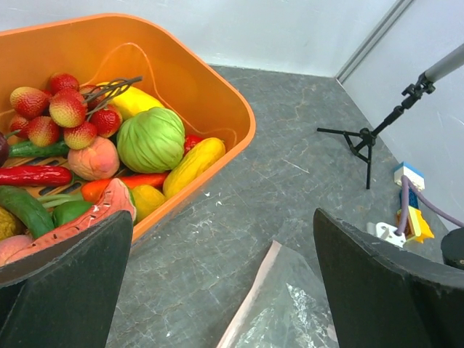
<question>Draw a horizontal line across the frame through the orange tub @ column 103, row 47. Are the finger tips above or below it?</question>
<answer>below</answer>
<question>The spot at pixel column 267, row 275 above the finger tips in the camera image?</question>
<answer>no</answer>
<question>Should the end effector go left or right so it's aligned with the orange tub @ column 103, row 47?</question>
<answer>left</answer>
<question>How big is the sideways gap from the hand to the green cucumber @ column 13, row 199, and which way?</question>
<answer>left by 23.0 cm</answer>
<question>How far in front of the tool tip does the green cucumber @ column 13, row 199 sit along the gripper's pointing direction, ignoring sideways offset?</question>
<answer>11.8 cm</answer>
